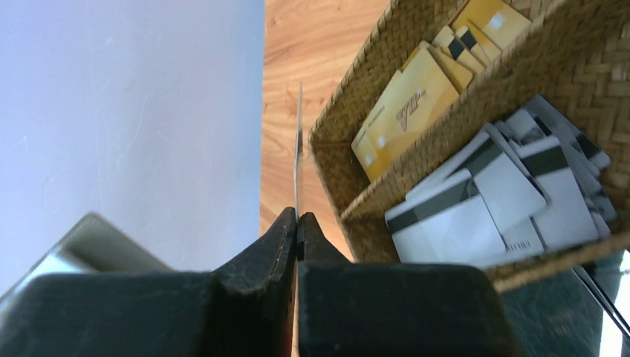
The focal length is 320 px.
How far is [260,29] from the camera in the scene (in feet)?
1.791

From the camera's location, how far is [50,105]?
1.410 feet

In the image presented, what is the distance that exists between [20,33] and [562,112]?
0.575 metres

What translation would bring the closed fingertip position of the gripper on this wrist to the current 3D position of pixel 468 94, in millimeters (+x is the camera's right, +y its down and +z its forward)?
(84, -59, 9)

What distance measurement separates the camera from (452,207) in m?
0.211

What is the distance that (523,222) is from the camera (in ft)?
0.573

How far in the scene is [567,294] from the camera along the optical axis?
166mm

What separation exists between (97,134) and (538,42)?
52.6 cm

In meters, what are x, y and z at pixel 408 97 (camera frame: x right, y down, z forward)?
(0.073, -0.060, 0.241)

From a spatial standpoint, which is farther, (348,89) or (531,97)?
(348,89)

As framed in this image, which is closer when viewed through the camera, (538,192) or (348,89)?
(538,192)

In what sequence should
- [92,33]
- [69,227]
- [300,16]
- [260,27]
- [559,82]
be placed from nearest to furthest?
[559,82] < [300,16] < [92,33] < [69,227] < [260,27]

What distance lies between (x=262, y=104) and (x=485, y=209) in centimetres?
40.3

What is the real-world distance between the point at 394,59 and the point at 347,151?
9.5cm

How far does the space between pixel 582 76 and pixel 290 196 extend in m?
0.348

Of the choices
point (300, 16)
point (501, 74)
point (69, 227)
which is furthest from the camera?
point (69, 227)

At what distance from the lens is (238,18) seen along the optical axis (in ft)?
1.726

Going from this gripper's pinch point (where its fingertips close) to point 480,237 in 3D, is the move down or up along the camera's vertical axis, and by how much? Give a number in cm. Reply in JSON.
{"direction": "down", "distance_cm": 1.9}

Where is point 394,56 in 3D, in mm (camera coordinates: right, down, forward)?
(63, -92, 243)

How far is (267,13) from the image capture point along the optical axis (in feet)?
1.619

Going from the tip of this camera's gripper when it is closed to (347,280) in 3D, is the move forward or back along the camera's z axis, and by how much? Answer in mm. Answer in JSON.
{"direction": "back", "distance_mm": 116}

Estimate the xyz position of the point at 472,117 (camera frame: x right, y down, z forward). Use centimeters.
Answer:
(9.2, -3.4, 18.2)

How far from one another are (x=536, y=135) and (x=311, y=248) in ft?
0.504

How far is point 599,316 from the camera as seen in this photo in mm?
155

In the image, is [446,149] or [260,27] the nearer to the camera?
[446,149]

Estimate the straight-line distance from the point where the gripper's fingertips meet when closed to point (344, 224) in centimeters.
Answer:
10.7

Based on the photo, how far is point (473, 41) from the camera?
0.681 ft
